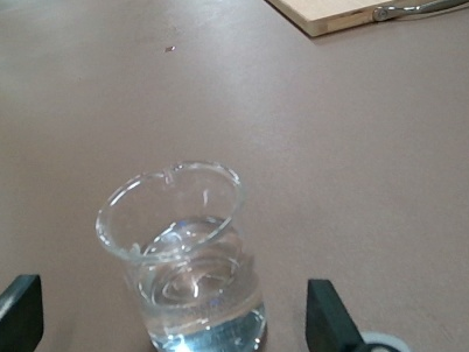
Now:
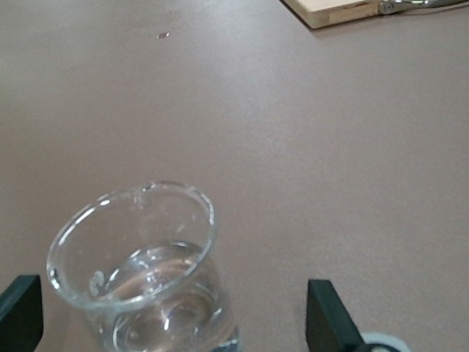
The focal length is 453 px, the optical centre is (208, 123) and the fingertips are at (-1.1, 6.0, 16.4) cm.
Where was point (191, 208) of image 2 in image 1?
[220, 184]
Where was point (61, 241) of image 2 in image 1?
[107, 209]
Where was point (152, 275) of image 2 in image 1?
[185, 244]
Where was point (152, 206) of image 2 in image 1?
[182, 185]
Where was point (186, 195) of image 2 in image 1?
[214, 172]
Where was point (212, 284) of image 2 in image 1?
[238, 256]
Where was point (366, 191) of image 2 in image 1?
[371, 176]
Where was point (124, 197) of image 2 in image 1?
[155, 177]
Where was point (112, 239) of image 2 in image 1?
[146, 215]
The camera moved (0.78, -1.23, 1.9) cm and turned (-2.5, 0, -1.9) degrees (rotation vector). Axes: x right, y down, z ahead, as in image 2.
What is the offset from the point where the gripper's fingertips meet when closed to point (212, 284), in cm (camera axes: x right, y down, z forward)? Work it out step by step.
Same point in image 1: (238, 256)
Lens distortion: small
Corrected for the turn = (238, 256) rotated by (2.5, 0, 1.9) degrees = (234, 236)
Shift in y = 236 − 284 = -48 px
Pixels from centre = 236 − 123 = 113 px
Depth = (focal length × move down − pixels from centre × move ahead) ÷ shift = (453 × (-1.23) − 113 × 1.9) ÷ (-48) = (-557.19 − 214.7) ÷ (-48) = -771.89 ÷ (-48) = 16.1 cm
Right of the camera = (x − centre x) × depth ÷ focal length = (212 − 208) × 16.1 ÷ 453 = 0.1 cm
Down from the camera = (y − centre y) × depth ÷ focal length = (284 − 123) × 16.1 ÷ 453 = 5.7 cm
Offset = (right, down, depth) − fingertips = (0.1, 5.7, 16.1) − (-1.1, 6.0, 16.4) = (1.2, -0.3, -0.3) cm
Would closing now pinch that exact spot? yes
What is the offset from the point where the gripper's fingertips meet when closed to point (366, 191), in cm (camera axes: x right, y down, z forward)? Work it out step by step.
Same point in image 1: (371, 176)
Lens distortion: small
Corrected for the turn = (371, 176) rotated by (2.5, 0, 1.9) degrees = (369, 161)
Shift in y = 161 − 191 = -30 px
Pixels from centre = 161 − 123 = 38 px
Depth = (focal length × move down − pixels from centre × move ahead) ÷ shift = (453 × (-1.23) − 38 × 1.9) ÷ (-30) = (-557.19 − 72.2) ÷ (-30) = -629.39 ÷ (-30) = 21.0 cm
Right of the camera = (x − centre x) × depth ÷ focal length = (366 − 208) × 21.0 ÷ 453 = 7.3 cm
Down from the camera = (y − centre y) × depth ÷ focal length = (191 − 123) × 21.0 ÷ 453 = 3.2 cm
Offset = (right, down, depth) − fingertips = (7.3, 3.2, 21.0) − (-1.1, 6.0, 16.4) = (8.4, -2.8, 4.6) cm
Would closing now pinch that exact spot? no
